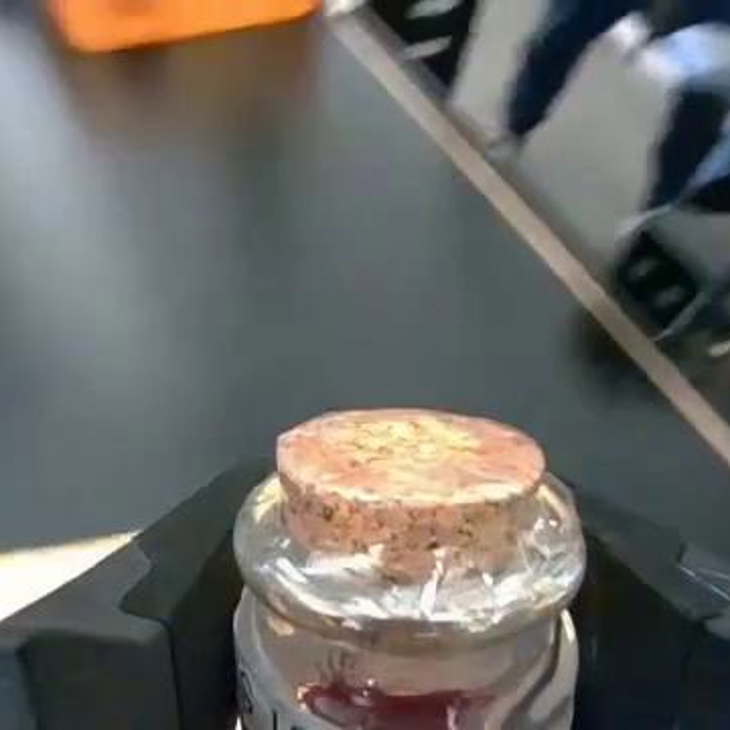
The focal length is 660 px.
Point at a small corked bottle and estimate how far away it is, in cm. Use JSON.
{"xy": [410, 538], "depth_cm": 6.3}
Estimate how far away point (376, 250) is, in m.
0.336
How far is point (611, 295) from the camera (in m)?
0.325
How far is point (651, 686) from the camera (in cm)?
6.5
